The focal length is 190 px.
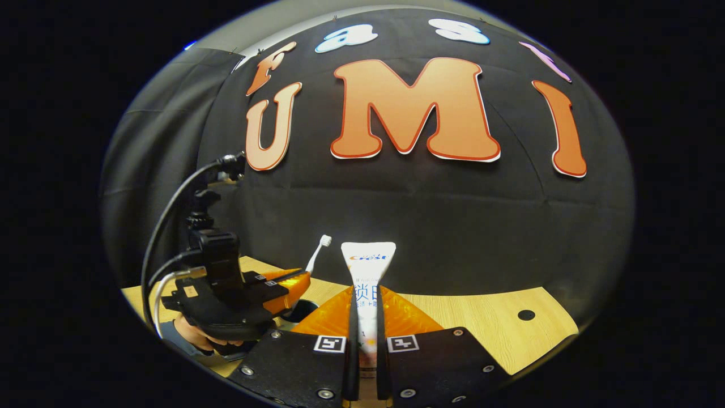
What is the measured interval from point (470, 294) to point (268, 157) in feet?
2.296

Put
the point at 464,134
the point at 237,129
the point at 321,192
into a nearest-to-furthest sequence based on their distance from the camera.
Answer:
the point at 464,134 < the point at 321,192 < the point at 237,129

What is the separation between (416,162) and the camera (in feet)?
1.079

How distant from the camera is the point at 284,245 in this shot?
508 millimetres

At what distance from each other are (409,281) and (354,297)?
0.314 metres

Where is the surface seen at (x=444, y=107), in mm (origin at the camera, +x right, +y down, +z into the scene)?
(155, -223, 277)

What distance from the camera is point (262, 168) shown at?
19.30 inches

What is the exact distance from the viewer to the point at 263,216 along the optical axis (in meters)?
0.525

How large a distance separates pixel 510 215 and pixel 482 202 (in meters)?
0.071

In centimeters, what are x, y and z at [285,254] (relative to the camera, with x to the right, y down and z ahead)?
(-24.9, 16.1, 51.5)

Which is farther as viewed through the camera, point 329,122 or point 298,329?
point 329,122

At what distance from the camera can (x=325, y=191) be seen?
16.41 inches

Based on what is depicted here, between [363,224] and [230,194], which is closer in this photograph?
[363,224]

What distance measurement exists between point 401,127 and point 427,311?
17.48 inches

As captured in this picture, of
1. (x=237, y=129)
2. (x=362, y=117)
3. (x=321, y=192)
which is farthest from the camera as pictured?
(x=237, y=129)

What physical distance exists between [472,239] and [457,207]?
0.275 feet

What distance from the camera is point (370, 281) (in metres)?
0.140

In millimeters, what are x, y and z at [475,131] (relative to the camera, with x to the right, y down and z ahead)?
(208, -166, 265)

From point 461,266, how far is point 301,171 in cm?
45.7

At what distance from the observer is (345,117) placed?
360mm

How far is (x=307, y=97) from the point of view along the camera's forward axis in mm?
389

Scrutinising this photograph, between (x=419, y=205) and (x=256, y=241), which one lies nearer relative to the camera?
(x=419, y=205)

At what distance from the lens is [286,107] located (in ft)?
1.378
